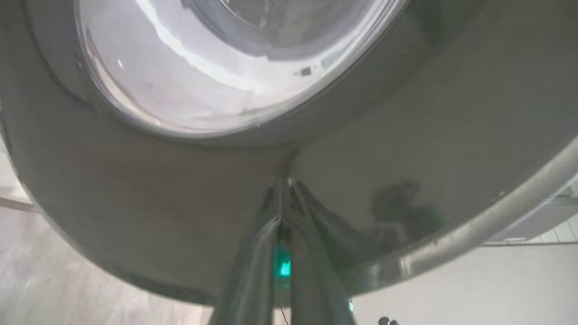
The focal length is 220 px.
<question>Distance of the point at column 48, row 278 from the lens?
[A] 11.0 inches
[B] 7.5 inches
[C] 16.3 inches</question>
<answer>C</answer>
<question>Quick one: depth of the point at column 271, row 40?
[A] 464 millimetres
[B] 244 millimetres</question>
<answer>A</answer>
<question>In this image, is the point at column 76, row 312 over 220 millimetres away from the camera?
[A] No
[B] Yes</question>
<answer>B</answer>
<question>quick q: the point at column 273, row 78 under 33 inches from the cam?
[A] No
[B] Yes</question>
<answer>B</answer>
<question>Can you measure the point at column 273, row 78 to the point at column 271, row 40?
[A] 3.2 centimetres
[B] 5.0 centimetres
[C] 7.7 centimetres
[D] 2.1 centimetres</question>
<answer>C</answer>
